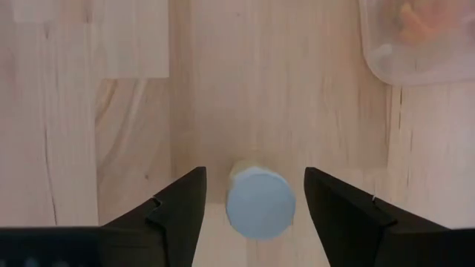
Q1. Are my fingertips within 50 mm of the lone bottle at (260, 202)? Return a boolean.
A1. true

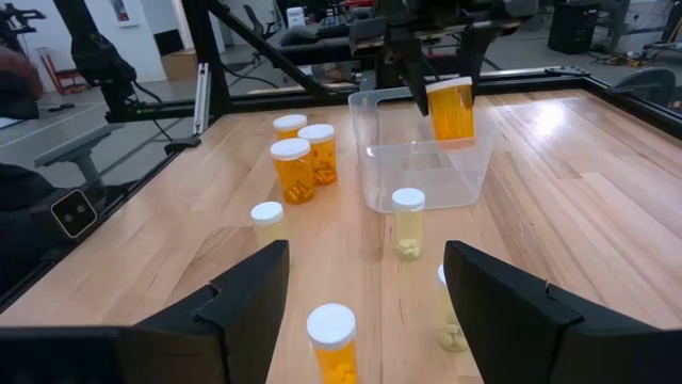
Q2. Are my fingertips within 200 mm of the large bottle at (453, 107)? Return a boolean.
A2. false

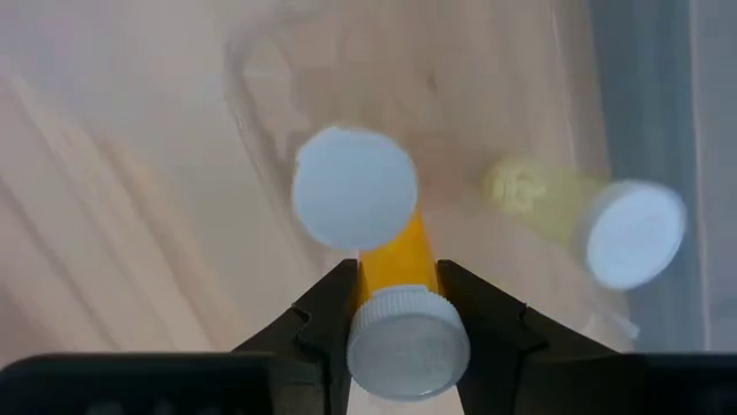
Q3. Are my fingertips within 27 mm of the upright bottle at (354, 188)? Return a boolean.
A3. false

